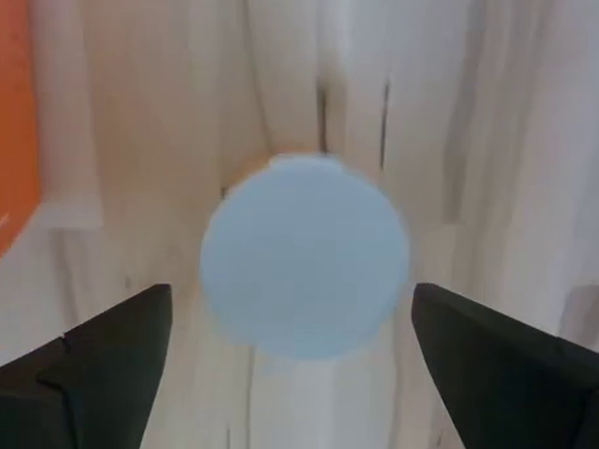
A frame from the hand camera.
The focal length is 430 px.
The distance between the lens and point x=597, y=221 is 17.1 centimetres.
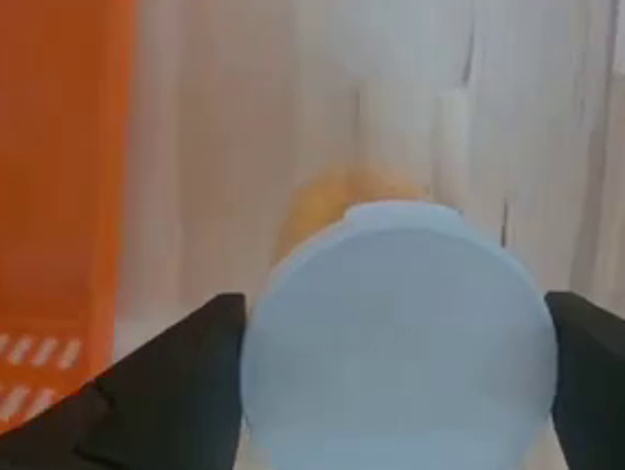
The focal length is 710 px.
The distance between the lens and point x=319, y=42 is 20.9 centimetres.
